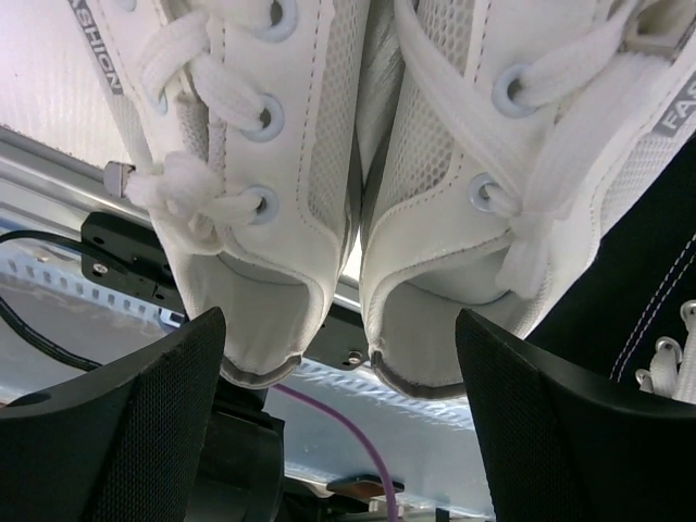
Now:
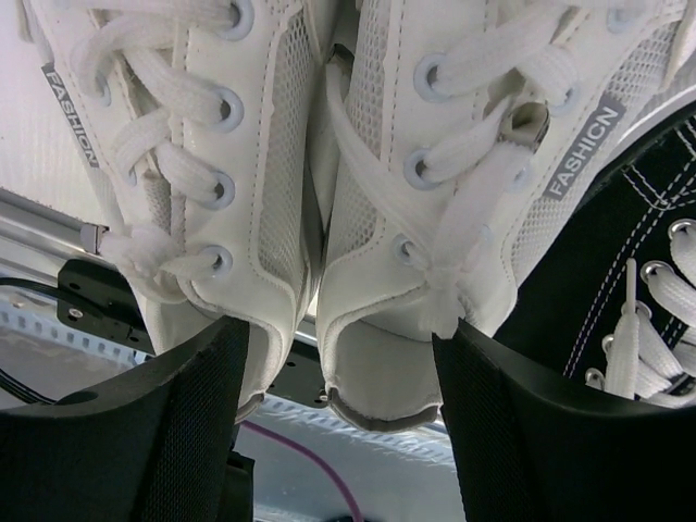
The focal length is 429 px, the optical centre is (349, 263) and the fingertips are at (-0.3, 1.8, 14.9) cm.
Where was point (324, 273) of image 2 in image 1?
[376, 224]
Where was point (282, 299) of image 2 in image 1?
[328, 252]
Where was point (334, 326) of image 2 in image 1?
[387, 285]
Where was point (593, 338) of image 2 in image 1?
[668, 304]
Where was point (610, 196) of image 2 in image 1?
out of view
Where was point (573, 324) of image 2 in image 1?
[645, 288]
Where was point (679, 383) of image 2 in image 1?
out of view
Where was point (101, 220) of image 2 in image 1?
[126, 159]
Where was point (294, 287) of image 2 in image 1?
[339, 240]
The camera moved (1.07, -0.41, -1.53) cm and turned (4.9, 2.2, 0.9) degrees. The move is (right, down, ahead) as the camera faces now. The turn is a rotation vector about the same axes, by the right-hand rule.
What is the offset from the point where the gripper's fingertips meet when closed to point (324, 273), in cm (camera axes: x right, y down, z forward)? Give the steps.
Match in image 1: (376, 224)
Lens distortion: small
Corrected for the turn = (376, 224) rotated by (-4.9, -2.2, -0.9) degrees = (359, 261)
Shift in x = 359 − 324 = 35 px
Pixels from centre = 359 − 349 = 10 px
Depth = (focal length × move right − pixels from centre × move ahead) ÷ shift = (429 × 1.07 − 10 × (-1.53)) ÷ 35 = (459.03 − (-15.3)) ÷ 35 = 474.33 ÷ 35 = 13.6 cm
Right of the camera = (x − centre x) × depth ÷ focal length = (324 − 349) × 13.6 ÷ 429 = -0.8 cm
Down from the camera = (y − centre y) × depth ÷ focal length = (273 − 263) × 13.6 ÷ 429 = 0.3 cm
From the fingertips = (right, down, depth) − fingertips = (-0.8, 0.3, 13.6) − (-0.3, 1.8, 14.9) = (-0.5, -1.5, -1.3) cm
Would the fingertips close on that exact spot? no
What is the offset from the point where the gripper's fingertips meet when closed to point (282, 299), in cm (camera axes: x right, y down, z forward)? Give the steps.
Match in image 1: (328, 252)
Lens distortion: small
Corrected for the turn = (328, 252) rotated by (-4.9, -2.2, -0.9) degrees = (312, 289)
Shift in x = 312 − 282 = 30 px
Pixels from centre = 312 − 349 = -37 px
Depth = (focal length × move right − pixels from centre × move ahead) ÷ shift = (429 × 1.07 − (-37) × (-1.53)) ÷ 30 = (459.03 − 56.61) ÷ 30 = 402.42 ÷ 30 = 13.4 cm
Right of the camera = (x − centre x) × depth ÷ focal length = (282 − 349) × 13.4 ÷ 429 = -2.1 cm
Down from the camera = (y − centre y) × depth ÷ focal length = (299 − 263) × 13.4 ÷ 429 = 1.1 cm
From the fingertips = (right, down, depth) − fingertips = (-2.1, 1.1, 13.4) − (-0.3, 1.8, 14.9) = (-1.8, -0.7, -1.5) cm
Would the fingertips close on that exact spot? maybe
